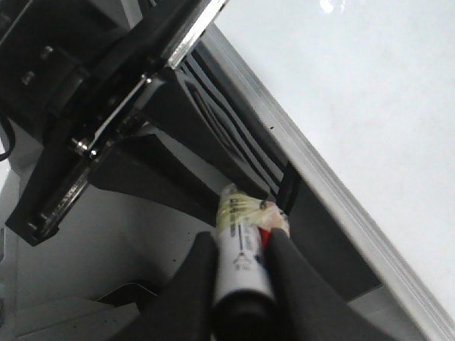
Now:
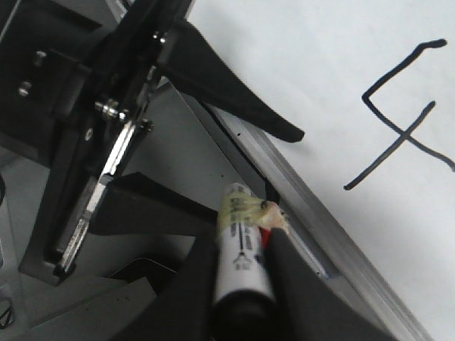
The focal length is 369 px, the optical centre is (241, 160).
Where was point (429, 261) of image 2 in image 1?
out of view
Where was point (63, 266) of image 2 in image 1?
moved
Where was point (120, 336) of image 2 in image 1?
on the gripper
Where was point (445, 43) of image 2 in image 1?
out of view
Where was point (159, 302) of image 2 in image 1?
on the gripper
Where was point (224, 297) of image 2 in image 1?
on the gripper
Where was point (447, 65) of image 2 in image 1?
out of view
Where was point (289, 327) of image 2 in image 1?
on the gripper
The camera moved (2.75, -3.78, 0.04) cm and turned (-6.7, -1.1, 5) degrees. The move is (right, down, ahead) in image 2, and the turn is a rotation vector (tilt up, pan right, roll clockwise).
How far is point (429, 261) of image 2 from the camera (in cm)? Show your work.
In image 1: out of view, so can't triangulate
Depth ≈ 20.5 cm
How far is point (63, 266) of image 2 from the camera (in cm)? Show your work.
In image 1: it moved, so can't triangulate
Depth ≈ 17.1 cm
